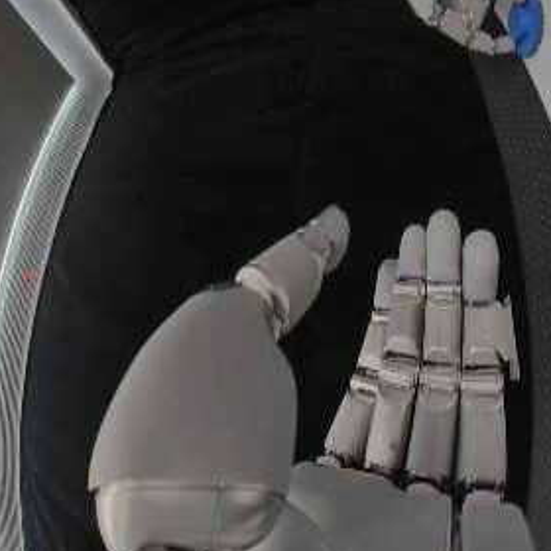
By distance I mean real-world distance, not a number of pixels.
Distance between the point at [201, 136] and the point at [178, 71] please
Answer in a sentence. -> The direct distance between the point at [201, 136] and the point at [178, 71] works out to 0.558 meters.
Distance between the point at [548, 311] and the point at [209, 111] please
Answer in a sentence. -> The direct distance between the point at [548, 311] and the point at [209, 111] works out to 1.104 meters.
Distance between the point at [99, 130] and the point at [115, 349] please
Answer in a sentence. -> The direct distance between the point at [99, 130] and the point at [115, 349] works out to 1.161 meters.
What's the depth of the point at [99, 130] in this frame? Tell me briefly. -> The depth of the point at [99, 130] is 1.346 meters.
